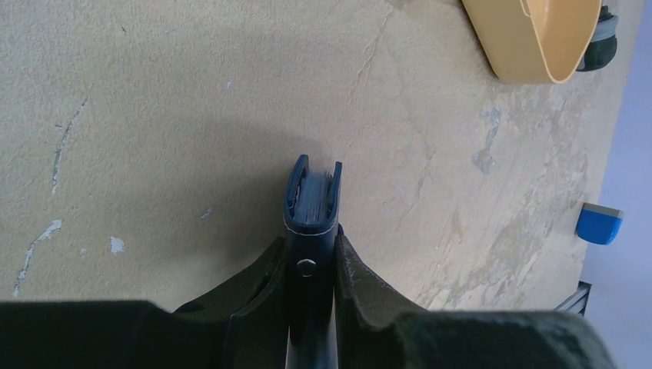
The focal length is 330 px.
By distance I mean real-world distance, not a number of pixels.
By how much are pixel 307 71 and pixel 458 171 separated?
0.158 metres

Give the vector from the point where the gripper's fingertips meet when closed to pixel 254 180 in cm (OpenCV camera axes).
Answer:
(-3.0, -2.9, 1.5)

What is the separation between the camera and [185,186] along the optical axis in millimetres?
144

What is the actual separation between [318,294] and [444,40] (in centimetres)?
19.1

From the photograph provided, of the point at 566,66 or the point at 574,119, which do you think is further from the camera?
the point at 574,119

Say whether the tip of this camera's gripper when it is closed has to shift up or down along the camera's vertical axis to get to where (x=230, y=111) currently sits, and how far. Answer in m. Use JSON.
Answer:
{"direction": "up", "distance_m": 0.059}

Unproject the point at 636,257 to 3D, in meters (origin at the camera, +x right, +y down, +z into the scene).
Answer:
(0.466, 0.107, 0.500)

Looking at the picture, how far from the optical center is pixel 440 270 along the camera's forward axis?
0.282 m

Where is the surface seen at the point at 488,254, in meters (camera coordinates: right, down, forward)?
(0.157, 0.066, 0.327)

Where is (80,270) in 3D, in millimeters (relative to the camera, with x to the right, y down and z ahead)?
(-98, 33, 128)

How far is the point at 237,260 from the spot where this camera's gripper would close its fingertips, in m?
0.045

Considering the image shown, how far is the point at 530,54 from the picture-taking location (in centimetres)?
22.0

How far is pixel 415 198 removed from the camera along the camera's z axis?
0.240 m

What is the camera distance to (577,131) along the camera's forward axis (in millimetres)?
397

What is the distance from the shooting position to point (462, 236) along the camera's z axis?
0.291 m

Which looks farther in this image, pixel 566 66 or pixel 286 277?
pixel 566 66

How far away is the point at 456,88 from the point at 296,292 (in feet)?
0.640

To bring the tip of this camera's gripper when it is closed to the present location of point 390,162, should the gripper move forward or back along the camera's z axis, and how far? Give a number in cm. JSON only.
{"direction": "forward", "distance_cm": 6.9}

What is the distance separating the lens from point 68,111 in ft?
0.378

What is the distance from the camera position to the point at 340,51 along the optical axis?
17.6cm

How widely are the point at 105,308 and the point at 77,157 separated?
0.114 meters

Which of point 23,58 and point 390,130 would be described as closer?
point 23,58

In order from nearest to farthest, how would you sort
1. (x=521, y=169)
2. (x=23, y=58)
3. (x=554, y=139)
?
(x=23, y=58) → (x=521, y=169) → (x=554, y=139)

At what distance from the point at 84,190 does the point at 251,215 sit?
0.070 m

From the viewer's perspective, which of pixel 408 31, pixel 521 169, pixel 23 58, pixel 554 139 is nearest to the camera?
pixel 23 58

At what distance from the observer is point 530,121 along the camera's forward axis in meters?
0.320

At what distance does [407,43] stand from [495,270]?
0.852 feet
